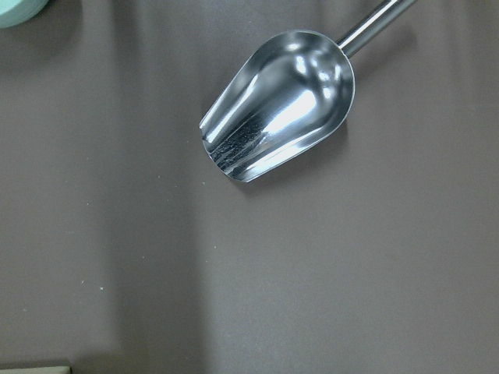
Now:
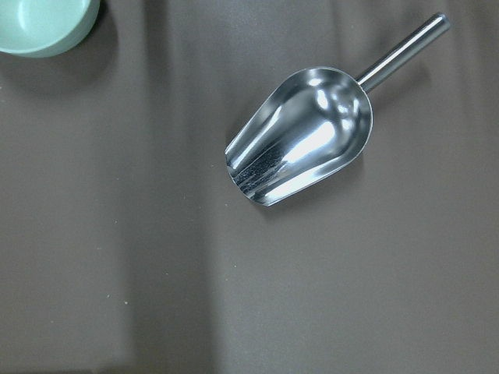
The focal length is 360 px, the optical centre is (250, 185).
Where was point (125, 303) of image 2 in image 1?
[101, 289]
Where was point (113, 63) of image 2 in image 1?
[77, 34]
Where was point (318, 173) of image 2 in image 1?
[299, 145]
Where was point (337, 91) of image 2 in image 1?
[318, 57]
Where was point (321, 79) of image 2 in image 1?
[300, 44]
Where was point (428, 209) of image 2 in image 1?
[416, 182]
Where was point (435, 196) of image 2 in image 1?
[423, 168]
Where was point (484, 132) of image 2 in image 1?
[474, 99]
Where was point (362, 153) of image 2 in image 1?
[344, 122]
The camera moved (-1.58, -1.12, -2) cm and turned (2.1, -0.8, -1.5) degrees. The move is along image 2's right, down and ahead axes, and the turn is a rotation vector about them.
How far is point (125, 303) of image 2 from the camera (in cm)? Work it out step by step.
Same point in image 1: (101, 289)
Lens distortion: small
Corrected for the turn = (101, 289) rotated by (-2.1, 0.8, 1.5) degrees = (102, 299)
Shift in x = 102 - 125 = -23 px
Pixels from centre = 102 - 250 = -148 px
Depth = (focal length × move right - pixels from centre × move ahead) / shift = (360 × (-1.58) - (-148) × (-2)) / (-23) = (-568.8 - 296) / (-23) = -864.8 / (-23) = 37.6 cm
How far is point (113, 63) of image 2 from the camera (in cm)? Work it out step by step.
Same point in image 1: (77, 34)
Lens distortion: small
Corrected for the turn = (77, 34) rotated by (-2.1, 0.8, 1.5) degrees = (89, 46)
Shift in x = 89 - 113 = -24 px
Pixels from centre = 89 - 250 = -161 px
Depth = (focal length × move right - pixels from centre × move ahead) / shift = (360 × (-1.58) - (-161) × (-2)) / (-24) = (-568.8 - 322) / (-24) = -890.8 / (-24) = 37.1 cm
